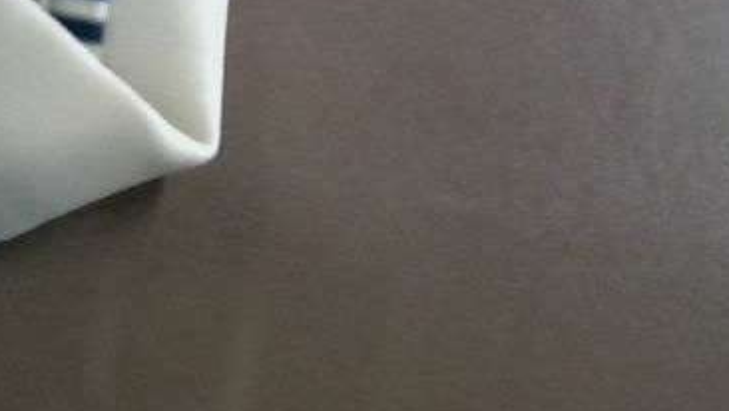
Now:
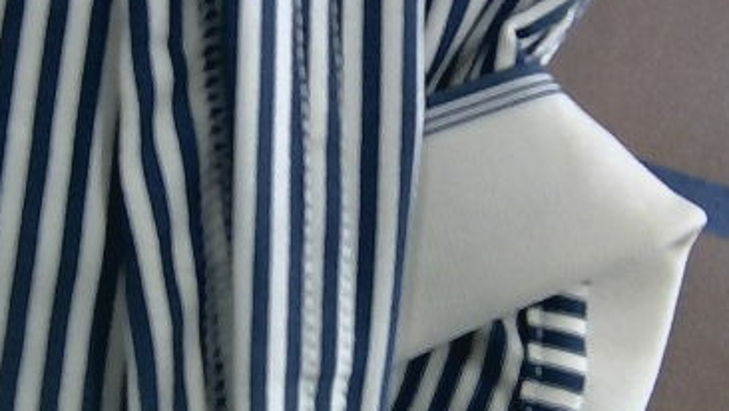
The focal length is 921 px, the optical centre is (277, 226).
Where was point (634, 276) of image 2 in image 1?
out of view
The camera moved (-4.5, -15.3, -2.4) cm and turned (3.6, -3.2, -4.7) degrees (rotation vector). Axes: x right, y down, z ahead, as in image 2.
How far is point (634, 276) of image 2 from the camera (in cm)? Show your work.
In image 1: out of view, so can't triangulate
Depth ≈ 16.3 cm
